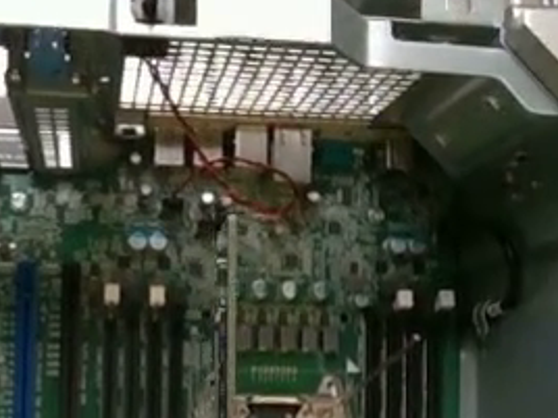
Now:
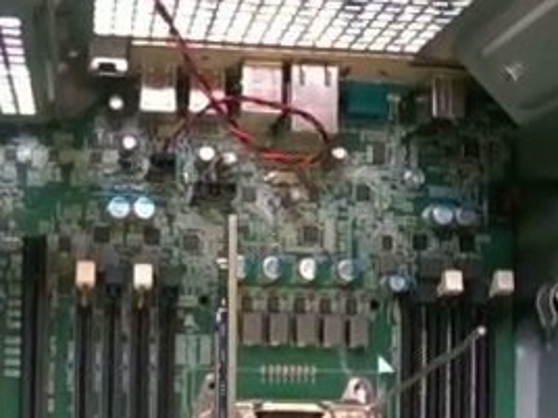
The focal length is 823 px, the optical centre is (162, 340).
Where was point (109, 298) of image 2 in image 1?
[130, 312]
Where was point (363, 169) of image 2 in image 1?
[334, 208]
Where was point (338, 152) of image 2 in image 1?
[312, 196]
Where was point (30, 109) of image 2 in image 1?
[68, 163]
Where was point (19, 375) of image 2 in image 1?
[58, 374]
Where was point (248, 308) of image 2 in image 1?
[242, 321]
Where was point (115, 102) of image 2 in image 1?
[135, 158]
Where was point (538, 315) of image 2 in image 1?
[474, 326]
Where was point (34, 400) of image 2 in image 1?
[70, 394]
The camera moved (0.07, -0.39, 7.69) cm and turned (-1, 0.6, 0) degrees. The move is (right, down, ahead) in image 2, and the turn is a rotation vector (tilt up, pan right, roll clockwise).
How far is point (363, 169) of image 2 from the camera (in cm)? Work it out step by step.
Same point in image 1: (334, 208)
Lens distortion: small
Without the rotation = (334, 208) rotated by (1, -0.6, 0) degrees = (326, 194)
Parallax in x = 326 − 363 = -37 px
Pixels from centre = 326 − 162 = 164 px
Depth = (focal length × move right − pixels from centre × move ahead) ÷ parallax = (823 × 0.07 − 164 × 7.69) ÷ (-37) = (57.61 − 1261.16) ÷ (-37) = -1203.55 ÷ (-37) = 32.5 cm
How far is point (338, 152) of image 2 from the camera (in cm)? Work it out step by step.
Same point in image 1: (312, 196)
Lens distortion: small
Without the rotation = (312, 196) rotated by (1, -0.6, 0) degrees = (304, 181)
Parallax in x = 304 − 338 = -34 px
Pixels from centre = 304 − 162 = 142 px
Depth = (focal length × move right − pixels from centre × move ahead) ÷ parallax = (823 × 0.07 − 142 × 7.69) ÷ (-34) = (57.61 − 1091.98) ÷ (-34) = -1034.37 ÷ (-34) = 30.4 cm
